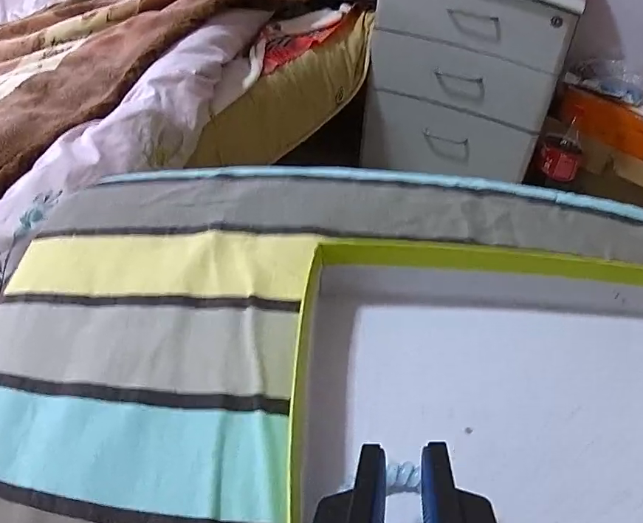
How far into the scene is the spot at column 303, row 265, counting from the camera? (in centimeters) 22.8 centimetres
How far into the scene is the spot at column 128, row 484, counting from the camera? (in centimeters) 14.8 centimetres
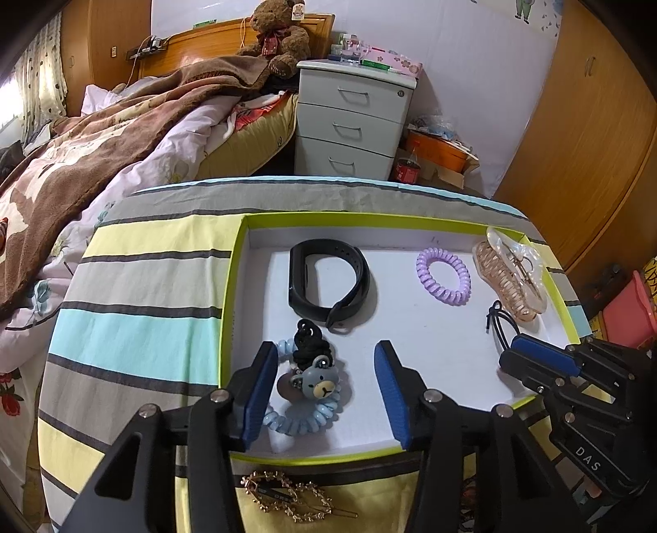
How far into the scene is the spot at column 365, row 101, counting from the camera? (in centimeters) 67.7 centimetres
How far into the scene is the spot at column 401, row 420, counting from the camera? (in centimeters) 7.2 centimetres
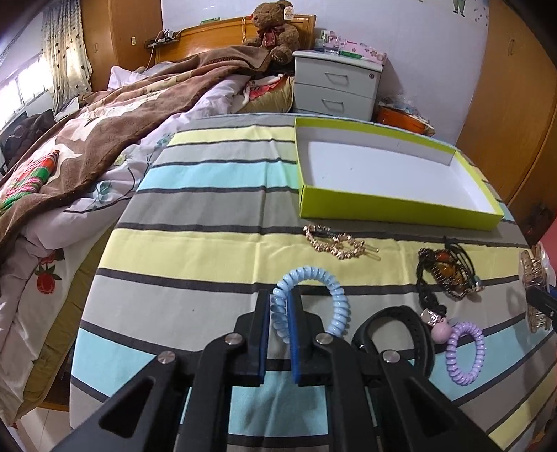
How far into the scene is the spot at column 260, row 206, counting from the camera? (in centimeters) 19.6 centimetres
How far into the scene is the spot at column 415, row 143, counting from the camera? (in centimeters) 27.0 centimetres
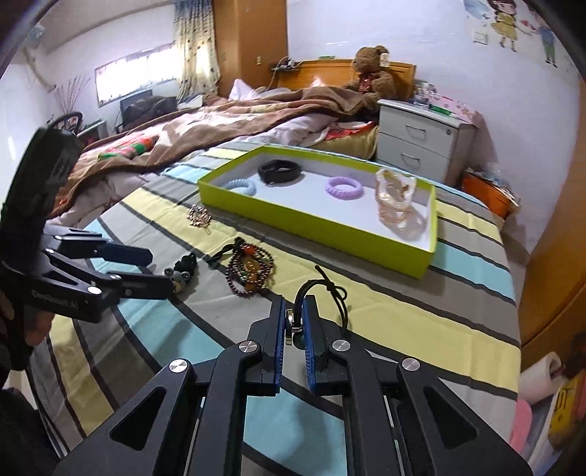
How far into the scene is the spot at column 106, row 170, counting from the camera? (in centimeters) 50.0 centimetres
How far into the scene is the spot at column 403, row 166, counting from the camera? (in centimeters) 90.9 centimetres
